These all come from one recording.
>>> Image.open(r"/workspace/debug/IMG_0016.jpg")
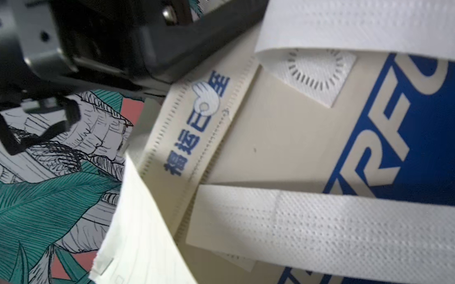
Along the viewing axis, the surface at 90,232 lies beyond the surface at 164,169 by 51.7 cm.
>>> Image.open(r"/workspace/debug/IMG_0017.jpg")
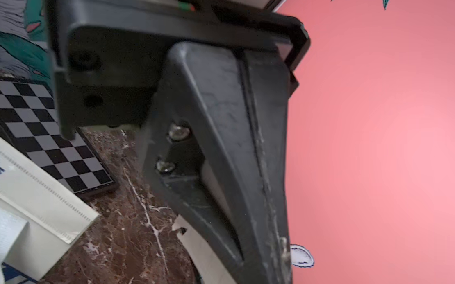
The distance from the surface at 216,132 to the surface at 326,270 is 55.5 cm.
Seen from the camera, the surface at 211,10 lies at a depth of 10.6 cm.
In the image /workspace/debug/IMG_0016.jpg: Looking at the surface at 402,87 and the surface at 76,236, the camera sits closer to the surface at 402,87.
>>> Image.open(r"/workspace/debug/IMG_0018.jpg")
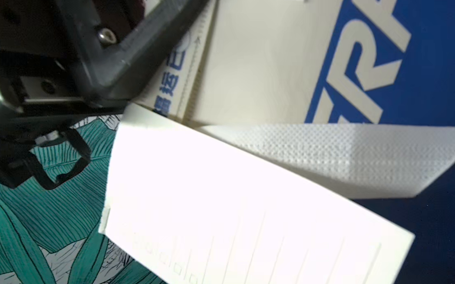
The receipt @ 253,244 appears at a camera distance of 9.7 cm.
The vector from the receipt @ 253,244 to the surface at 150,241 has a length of 6.0 cm.
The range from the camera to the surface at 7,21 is 12.0 cm.
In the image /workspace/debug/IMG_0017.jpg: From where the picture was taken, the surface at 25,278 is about 26.9 cm away.
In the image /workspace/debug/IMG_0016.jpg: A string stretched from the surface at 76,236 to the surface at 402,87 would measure 69.5 cm.
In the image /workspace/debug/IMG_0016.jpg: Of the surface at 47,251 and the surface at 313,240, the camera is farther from the surface at 47,251.
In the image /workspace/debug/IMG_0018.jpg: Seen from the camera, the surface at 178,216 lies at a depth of 12.2 cm.
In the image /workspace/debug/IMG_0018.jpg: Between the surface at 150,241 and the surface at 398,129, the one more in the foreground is the surface at 398,129.
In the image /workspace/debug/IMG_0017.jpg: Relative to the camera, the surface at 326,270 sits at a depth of 53.3 cm.
